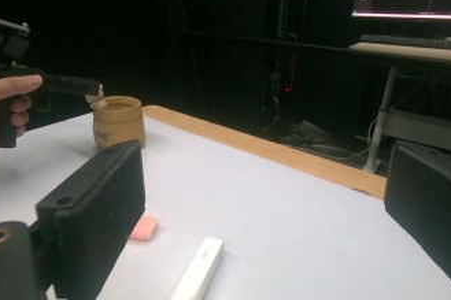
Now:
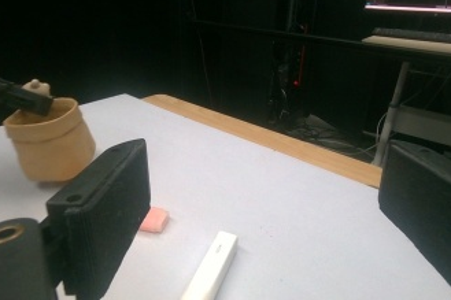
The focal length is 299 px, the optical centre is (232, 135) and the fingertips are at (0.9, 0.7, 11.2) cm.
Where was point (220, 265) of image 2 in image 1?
[206, 269]
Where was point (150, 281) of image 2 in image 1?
[139, 287]
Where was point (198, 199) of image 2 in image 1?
[186, 207]
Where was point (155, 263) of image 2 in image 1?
[144, 270]
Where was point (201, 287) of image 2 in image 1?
[187, 291]
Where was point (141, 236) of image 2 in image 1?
[131, 244]
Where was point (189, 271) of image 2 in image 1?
[177, 276]
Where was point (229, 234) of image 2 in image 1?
[215, 240]
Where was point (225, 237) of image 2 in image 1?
[211, 243]
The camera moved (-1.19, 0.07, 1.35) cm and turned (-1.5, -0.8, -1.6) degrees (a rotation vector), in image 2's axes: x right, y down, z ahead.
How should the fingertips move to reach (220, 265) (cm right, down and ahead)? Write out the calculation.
Same point in image 1: (206, 269)
Lens distortion: small
Without the rotation = (206, 269) rotated by (1.5, 0.8, 1.6) degrees = (207, 259)
Parallax in x = 207 − 220 = -13 px
Pixels from centre = 207 − 232 = -25 px
Depth = (focal length × move right − pixels from centre × move ahead) / parallax = (299 × (-1.19) − (-25) × 1.35) / (-13) = (-355.81 − (-33.75)) / (-13) = -322.06 / (-13) = 24.8 cm
Right of the camera = (x − centre x) × depth / focal length = (220 − 232) × 24.8 / 299 = -1.0 cm
Down from the camera = (y − centre y) × depth / focal length = (265 − 135) × 24.8 / 299 = 10.8 cm
Offset = (right, down, depth) − fingertips = (-1.0, 10.8, 24.8) − (0.9, 0.7, 11.2) = (-1.9, 10.1, 13.6) cm
Would the fingertips close on that exact spot? no
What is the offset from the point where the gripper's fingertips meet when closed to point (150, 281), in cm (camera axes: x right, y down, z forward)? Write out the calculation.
Same point in image 1: (139, 287)
Lens distortion: small
Without the rotation = (139, 287) rotated by (1.5, 0.8, 1.6) degrees = (141, 274)
Parallax in x = 141 − 150 = -9 px, too small to triangulate
Depth by eye ≈ 25.2 cm
Right of the camera = (x − centre x) × depth / focal length = (150 − 232) × 25.2 / 299 = -6.9 cm
Down from the camera = (y − centre y) × depth / focal length = (281 − 135) × 25.2 / 299 = 12.3 cm
Offset = (right, down, depth) − fingertips = (-6.9, 12.3, 25.2) − (0.9, 0.7, 11.2) = (-7.8, 11.6, 14.0) cm
Would the fingertips close on that exact spot? no
